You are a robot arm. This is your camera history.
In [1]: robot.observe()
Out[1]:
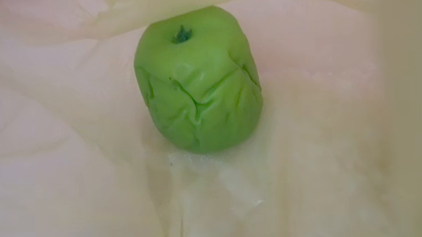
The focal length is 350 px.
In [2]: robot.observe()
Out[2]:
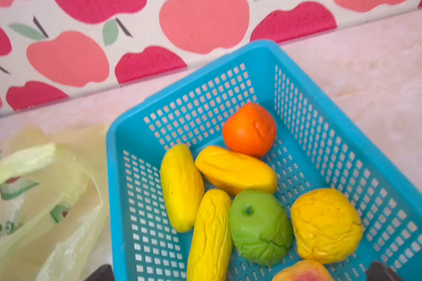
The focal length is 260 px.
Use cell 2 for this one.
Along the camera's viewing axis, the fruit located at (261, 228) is 262 mm out.
